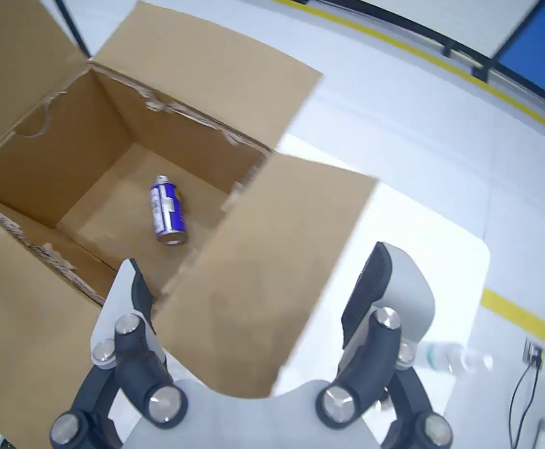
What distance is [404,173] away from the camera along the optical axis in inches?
50.73

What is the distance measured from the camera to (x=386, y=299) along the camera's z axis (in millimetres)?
79

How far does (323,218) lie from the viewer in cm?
22.3

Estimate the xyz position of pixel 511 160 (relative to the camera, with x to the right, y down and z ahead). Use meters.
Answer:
(1.491, -0.401, 1.410)

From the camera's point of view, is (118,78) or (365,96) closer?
(118,78)

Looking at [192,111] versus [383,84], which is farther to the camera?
[383,84]

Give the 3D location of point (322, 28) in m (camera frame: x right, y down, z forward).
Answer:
(0.372, -1.472, 1.731)

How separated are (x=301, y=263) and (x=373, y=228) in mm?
272

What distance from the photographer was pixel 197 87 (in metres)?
0.29

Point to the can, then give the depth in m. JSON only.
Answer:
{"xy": [168, 212], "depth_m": 0.357}

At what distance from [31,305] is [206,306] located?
15.7 cm

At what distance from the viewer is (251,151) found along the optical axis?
284 millimetres

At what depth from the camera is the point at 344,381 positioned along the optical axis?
0.06m

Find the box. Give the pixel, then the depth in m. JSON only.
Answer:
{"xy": [34, 140], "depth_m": 0.292}

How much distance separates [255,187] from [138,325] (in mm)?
187

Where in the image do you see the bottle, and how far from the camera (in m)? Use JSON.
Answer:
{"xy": [448, 356], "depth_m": 0.273}

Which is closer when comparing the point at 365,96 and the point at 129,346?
the point at 129,346

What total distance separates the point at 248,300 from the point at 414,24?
95.20 inches

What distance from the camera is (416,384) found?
7.5cm

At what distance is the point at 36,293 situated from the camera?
0.625 ft
